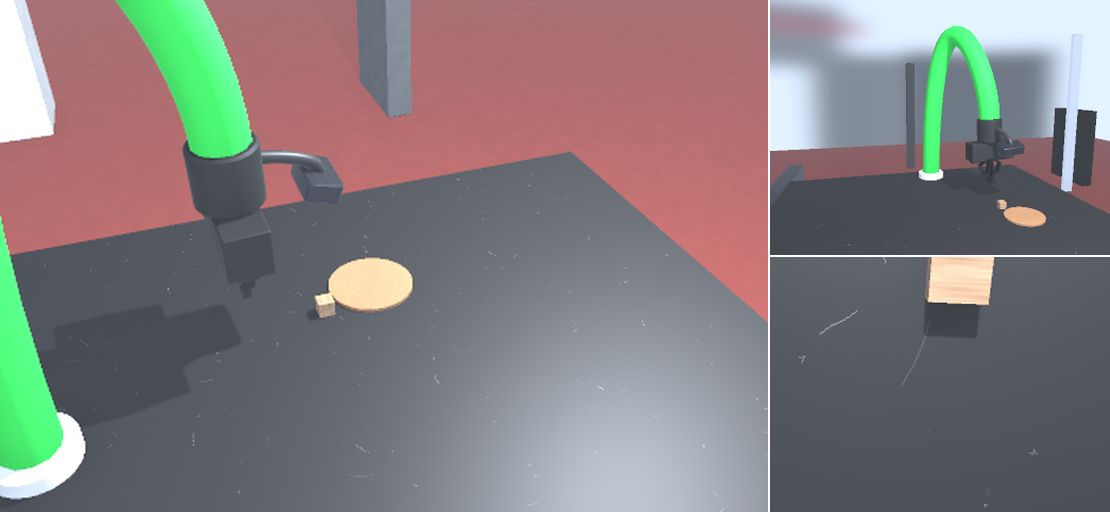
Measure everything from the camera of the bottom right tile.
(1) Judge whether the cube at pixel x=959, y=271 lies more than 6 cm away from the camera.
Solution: Yes
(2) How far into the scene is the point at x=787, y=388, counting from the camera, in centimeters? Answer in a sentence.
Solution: The point at x=787, y=388 appears at a camera distance of 15.5 cm.
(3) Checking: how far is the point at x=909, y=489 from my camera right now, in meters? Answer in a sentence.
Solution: From where the picture was taken, the point at x=909, y=489 is about 0.171 m away.
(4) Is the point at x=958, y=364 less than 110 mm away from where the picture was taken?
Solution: No
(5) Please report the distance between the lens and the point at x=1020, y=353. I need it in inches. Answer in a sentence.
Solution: The point at x=1020, y=353 lies at roughly 6.3 in from the camera.
